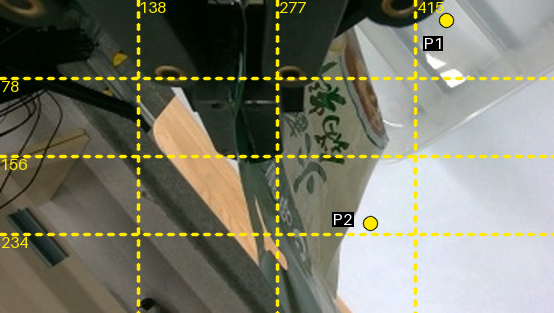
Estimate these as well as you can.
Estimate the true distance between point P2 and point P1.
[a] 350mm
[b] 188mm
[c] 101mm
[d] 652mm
[b] 188mm

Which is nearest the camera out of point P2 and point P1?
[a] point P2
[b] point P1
[b] point P1

